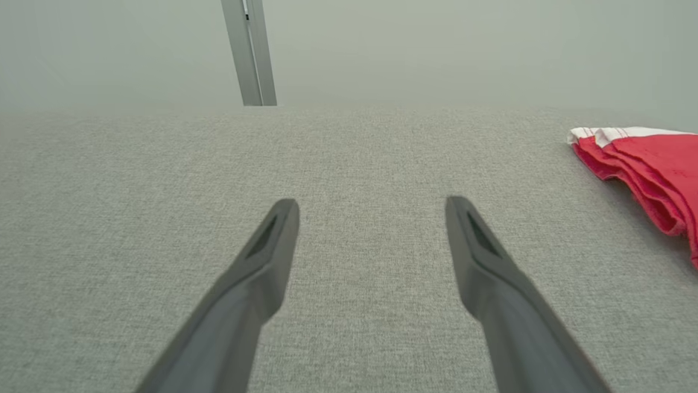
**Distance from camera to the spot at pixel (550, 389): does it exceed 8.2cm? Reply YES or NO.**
NO.

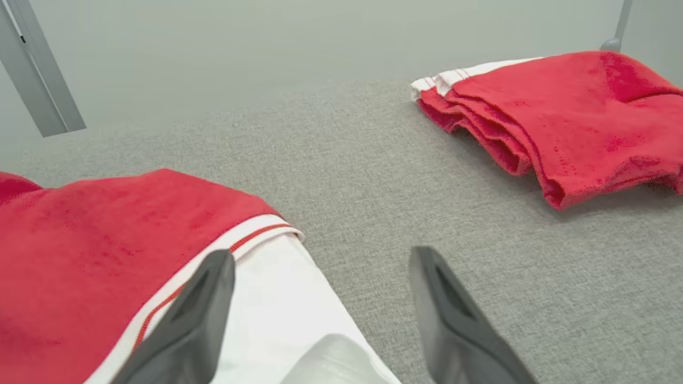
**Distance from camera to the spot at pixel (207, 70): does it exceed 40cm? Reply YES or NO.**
YES.

